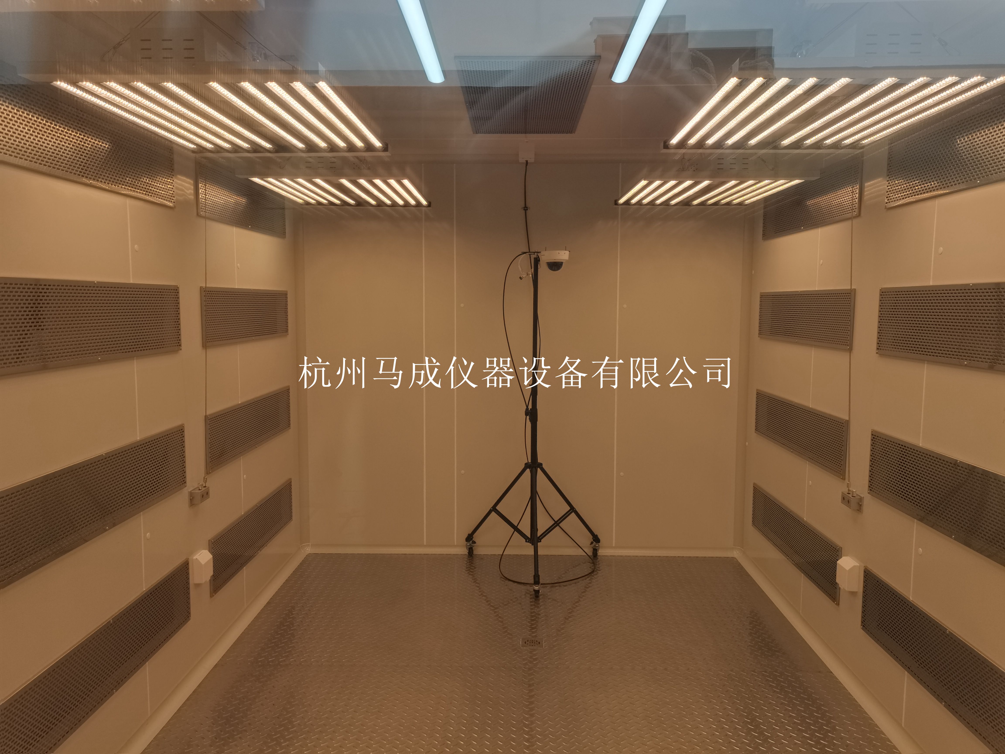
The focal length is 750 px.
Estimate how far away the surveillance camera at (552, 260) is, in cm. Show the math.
Endpoints: (539, 257), (568, 257)
Actual span ~ 16.4 cm
Span in pixels = 568 - 539 = 29 px
Distance from the camera = focal length * actual span / span in pixels = 750 * 16.4 / 29 = 424.1 cm
